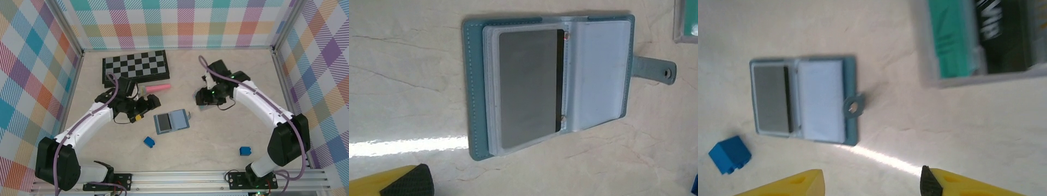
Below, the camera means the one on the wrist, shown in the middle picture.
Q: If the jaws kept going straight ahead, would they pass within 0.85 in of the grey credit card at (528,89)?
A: no
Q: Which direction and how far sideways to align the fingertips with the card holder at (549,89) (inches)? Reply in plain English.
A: The left/right displacement of the card holder at (549,89) relative to the tool tip is 0.5 in to the left.
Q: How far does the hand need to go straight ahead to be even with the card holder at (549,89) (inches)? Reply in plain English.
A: The along-axis distance from the fingertips to the card holder at (549,89) works out to 4.9 in.
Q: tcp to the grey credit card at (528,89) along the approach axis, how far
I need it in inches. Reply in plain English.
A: Along the tool axis, the grey credit card at (528,89) sits beyond the tool tip by 4.5 in.
